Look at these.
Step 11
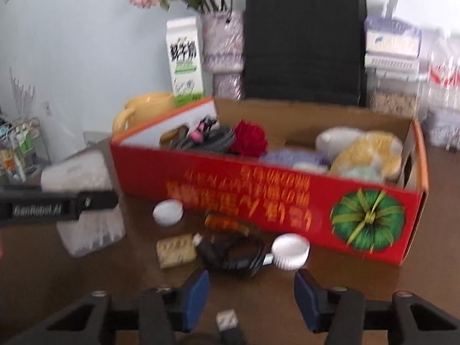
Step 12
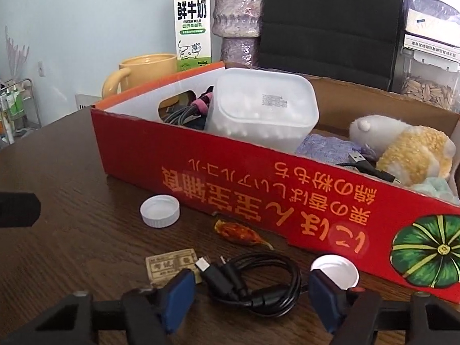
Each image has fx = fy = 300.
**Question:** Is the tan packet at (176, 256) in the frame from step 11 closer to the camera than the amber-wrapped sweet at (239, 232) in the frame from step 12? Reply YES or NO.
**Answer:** NO

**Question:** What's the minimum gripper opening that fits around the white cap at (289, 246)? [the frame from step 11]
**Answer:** 0.031 meters

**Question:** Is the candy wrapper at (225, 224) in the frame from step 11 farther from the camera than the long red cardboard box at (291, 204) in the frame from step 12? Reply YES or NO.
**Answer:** YES

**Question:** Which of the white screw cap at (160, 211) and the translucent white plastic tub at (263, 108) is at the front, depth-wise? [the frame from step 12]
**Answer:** the translucent white plastic tub

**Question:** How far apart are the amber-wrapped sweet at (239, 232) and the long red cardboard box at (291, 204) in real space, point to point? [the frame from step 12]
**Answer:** 0.040 meters

